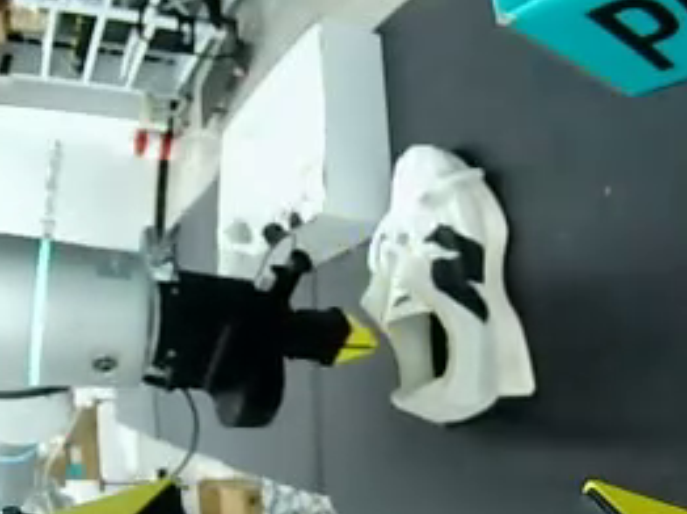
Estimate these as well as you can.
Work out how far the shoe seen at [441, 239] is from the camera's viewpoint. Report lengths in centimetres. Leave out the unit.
50.3
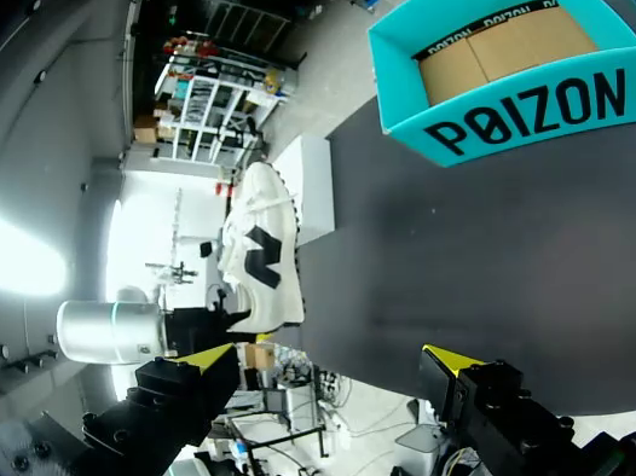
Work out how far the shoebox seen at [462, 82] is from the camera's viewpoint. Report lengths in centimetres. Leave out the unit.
34.7
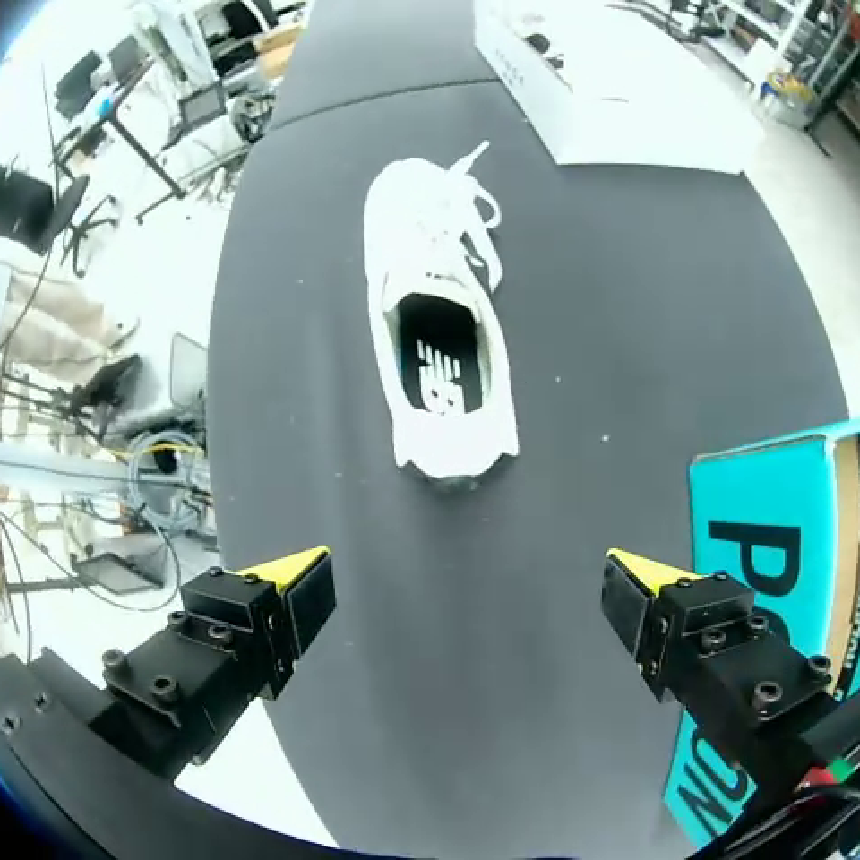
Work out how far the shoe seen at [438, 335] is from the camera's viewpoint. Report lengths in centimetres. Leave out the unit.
26.5
